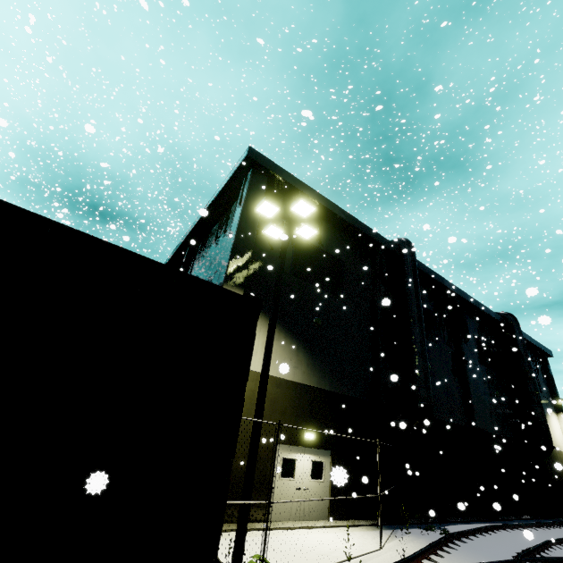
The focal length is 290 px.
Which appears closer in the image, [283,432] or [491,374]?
[283,432]

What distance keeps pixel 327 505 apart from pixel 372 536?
1.92m

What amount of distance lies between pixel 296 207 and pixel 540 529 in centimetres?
2263

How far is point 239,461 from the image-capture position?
34.3 ft

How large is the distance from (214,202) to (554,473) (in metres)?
37.2

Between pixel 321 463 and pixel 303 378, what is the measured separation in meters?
3.59

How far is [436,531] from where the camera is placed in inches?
473

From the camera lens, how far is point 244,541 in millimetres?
6282

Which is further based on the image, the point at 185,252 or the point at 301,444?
the point at 185,252

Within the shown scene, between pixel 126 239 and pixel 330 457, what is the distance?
12.4 m

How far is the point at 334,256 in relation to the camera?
17.5m

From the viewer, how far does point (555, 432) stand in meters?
29.2

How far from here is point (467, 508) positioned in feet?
56.2

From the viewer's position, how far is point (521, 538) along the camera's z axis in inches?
514

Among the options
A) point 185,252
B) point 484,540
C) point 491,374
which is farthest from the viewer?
point 491,374

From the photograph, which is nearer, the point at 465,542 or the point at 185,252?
the point at 465,542

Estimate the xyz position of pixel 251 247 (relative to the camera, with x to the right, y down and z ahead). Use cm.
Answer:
(-141, -161, 1332)

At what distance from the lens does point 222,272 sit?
12488 millimetres

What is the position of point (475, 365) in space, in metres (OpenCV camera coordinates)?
(16.11, 6.85, 23.79)

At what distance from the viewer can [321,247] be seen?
56.0 feet

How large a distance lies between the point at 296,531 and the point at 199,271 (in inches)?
551

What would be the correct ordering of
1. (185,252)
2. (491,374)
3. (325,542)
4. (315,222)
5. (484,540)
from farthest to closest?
(491,374) → (185,252) → (315,222) → (484,540) → (325,542)

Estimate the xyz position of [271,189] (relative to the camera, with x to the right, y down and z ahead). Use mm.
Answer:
(-592, -5224, 16107)
